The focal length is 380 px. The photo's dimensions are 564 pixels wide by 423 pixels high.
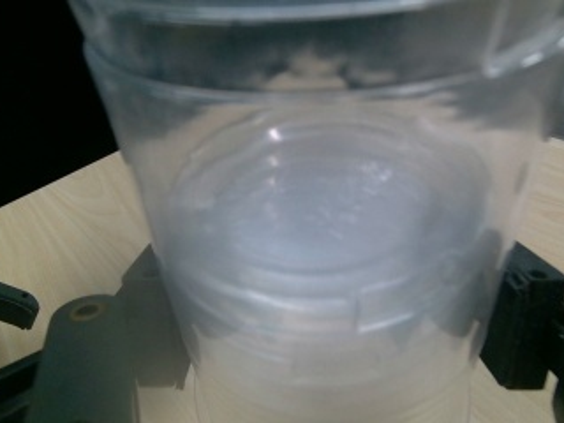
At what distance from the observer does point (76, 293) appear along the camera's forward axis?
0.30m

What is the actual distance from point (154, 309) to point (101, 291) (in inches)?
9.85

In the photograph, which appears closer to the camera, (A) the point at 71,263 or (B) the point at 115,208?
(A) the point at 71,263

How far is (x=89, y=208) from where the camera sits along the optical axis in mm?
382

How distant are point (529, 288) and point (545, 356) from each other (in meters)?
0.01

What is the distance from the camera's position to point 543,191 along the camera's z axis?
12.24 inches

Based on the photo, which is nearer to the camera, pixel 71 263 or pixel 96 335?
pixel 96 335

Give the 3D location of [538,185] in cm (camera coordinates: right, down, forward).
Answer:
(21.7, -2.2, 31.7)

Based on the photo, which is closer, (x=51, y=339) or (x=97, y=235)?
(x=51, y=339)

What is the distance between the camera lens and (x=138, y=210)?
369 millimetres

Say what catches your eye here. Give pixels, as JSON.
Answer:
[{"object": "cups", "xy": [332, 203]}]

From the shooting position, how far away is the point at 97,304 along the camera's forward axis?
0.07 m

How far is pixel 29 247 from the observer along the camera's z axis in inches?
13.71

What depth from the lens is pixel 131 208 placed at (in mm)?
372

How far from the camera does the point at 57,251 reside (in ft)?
1.12

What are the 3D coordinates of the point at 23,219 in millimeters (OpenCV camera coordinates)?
(-257, 8, 383)

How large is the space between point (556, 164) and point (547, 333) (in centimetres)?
33.2

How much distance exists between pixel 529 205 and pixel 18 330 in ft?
1.32
